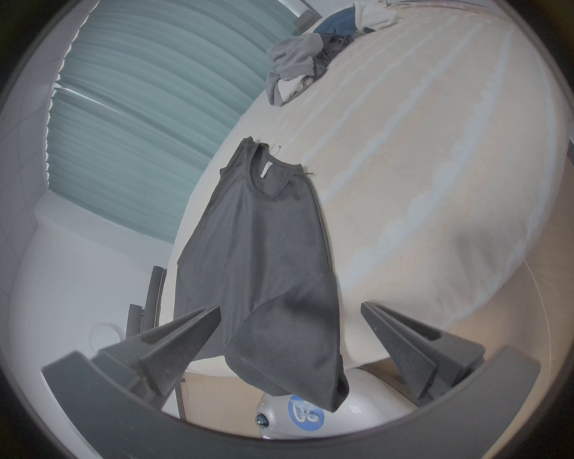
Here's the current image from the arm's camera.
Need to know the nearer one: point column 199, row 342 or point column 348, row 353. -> point column 199, row 342
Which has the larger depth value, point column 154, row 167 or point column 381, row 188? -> point column 154, row 167
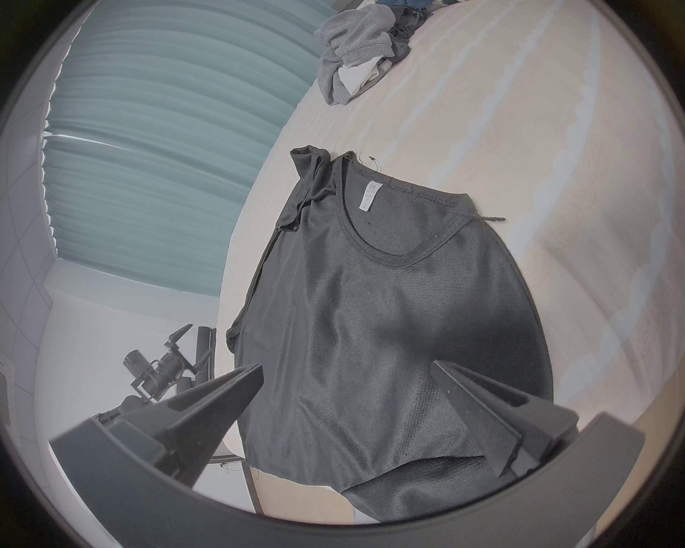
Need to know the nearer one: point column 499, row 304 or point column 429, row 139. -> point column 499, row 304
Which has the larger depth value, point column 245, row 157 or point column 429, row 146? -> point column 245, row 157
